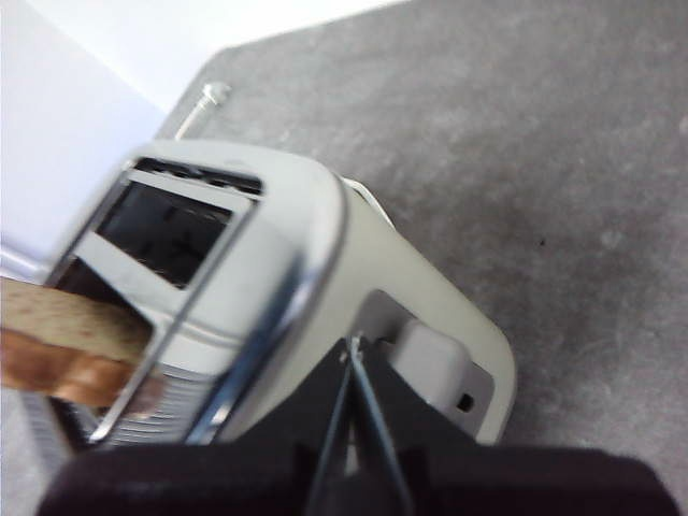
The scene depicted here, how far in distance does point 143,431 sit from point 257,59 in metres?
0.760

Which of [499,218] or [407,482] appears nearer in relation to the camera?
[407,482]

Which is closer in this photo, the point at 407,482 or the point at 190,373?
the point at 407,482

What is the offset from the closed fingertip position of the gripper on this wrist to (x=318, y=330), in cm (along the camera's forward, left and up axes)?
(2.9, 1.2, 0.6)

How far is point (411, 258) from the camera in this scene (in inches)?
7.65

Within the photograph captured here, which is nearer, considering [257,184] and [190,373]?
[190,373]

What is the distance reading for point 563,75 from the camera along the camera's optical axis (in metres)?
0.374

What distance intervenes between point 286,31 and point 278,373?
2.510 ft

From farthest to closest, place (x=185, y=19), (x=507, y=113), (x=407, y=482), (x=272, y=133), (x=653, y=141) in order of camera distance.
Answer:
(x=185, y=19) > (x=272, y=133) > (x=507, y=113) > (x=653, y=141) > (x=407, y=482)

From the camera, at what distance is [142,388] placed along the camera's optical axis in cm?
16.9

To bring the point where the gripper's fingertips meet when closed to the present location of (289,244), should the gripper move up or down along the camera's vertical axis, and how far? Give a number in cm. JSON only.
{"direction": "up", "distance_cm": 3.3}

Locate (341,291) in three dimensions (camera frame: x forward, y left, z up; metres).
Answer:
(0.157, 0.004, -0.012)

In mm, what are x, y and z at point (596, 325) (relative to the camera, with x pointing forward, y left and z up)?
(268, -134, -38)

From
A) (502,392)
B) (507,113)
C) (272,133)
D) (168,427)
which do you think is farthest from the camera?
(272,133)

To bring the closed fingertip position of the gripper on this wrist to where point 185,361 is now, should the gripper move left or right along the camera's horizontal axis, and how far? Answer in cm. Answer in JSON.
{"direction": "left", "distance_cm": 5.6}

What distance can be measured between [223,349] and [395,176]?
0.313 meters

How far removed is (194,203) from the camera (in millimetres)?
236

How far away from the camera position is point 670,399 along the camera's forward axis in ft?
0.758

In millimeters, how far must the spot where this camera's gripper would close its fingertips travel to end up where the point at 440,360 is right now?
45

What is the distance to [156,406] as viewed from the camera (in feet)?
0.520

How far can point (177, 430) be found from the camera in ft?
0.482

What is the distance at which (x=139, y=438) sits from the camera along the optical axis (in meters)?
0.156

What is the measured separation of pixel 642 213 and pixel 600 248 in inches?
1.20

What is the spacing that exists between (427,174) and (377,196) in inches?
1.99

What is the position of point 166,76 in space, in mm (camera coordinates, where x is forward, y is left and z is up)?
(1178, 451, 434)

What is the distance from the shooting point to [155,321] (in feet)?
0.605

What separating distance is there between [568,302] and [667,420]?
78 mm
